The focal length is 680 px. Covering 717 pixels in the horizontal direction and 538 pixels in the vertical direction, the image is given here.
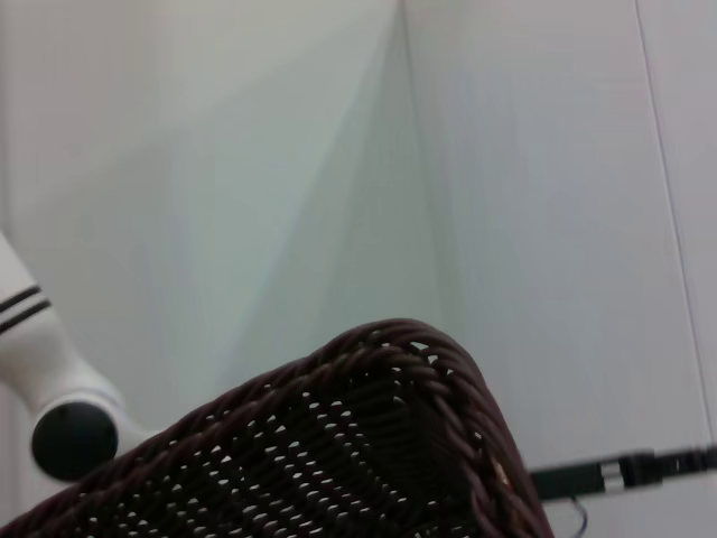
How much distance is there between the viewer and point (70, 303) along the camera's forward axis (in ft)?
3.374

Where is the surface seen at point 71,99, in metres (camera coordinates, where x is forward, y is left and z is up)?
(1.079, 0.464, 0.270)

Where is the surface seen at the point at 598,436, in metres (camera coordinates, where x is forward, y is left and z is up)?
(0.858, -0.292, -0.208)

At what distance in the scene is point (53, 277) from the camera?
1033 millimetres

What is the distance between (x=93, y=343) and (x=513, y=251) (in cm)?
63.3

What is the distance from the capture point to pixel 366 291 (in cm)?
105.7

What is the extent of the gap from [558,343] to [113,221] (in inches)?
26.85

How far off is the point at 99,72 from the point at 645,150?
0.824 m

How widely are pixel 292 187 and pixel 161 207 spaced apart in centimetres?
20.5

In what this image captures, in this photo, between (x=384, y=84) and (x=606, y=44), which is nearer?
(x=606, y=44)

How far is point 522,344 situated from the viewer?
3.097 feet

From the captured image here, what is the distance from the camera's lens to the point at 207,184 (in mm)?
1070

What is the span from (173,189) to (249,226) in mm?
132

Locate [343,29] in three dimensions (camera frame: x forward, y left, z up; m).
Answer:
(1.142, 0.038, 0.403)

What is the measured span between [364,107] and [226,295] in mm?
379

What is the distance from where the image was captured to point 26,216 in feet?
3.433

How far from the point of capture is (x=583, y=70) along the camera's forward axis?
35.59 inches

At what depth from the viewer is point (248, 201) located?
3.512 ft

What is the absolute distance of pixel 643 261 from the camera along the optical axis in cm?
83.3
